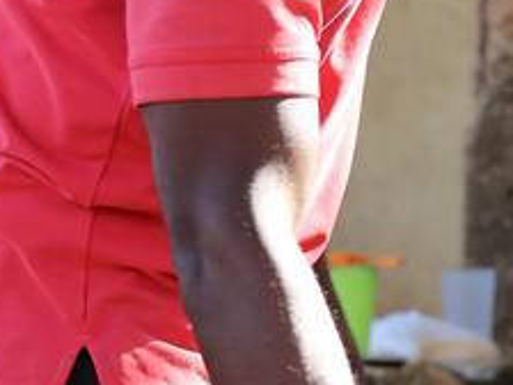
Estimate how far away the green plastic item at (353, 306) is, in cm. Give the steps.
Endpoints: (363, 258), (363, 359)
Real size ≈ 18.2 cm
Apparent size = 359 − 258 = 101 px
Focal length ≈ 2670 px
Distance = focal length × real size ÷ apparent size = 2670 × 18.2 ÷ 101 = 481.1 cm
